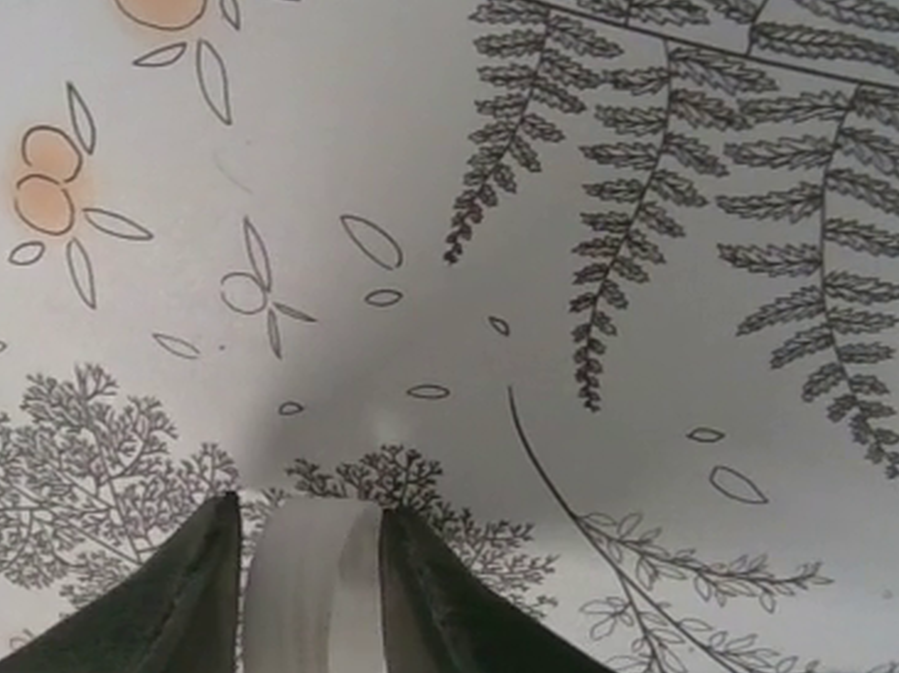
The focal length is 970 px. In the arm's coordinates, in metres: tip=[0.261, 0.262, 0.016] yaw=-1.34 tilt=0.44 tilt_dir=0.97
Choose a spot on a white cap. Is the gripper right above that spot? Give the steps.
White cap: at (315, 610)
Going straight down, the gripper lands at: (307, 520)
Offset right in the image ≈ 0.006 m
Offset up in the image ≈ -0.004 m
Image right, in the arm's axes = (cos(yaw), sin(yaw)) = (cos(-1.34), sin(-1.34)) = (0.229, -0.973)
Image up, in the arm's axes = (-sin(yaw), cos(yaw)) = (0.973, 0.229)
Move = offset right × image right + offset up × image up = 0.006 × (0.229, -0.973) + (-0.004) × (0.973, 0.229) = (-0.003, -0.007) m
Goal = tip + move = (0.261, 0.262) + (-0.003, -0.007) = (0.258, 0.255) m
Distance to move = √((-0.003)² + (-0.007)²) = 0.008 m
Lined up (within 0.02 m)? 0.008 < 0.02, so yes
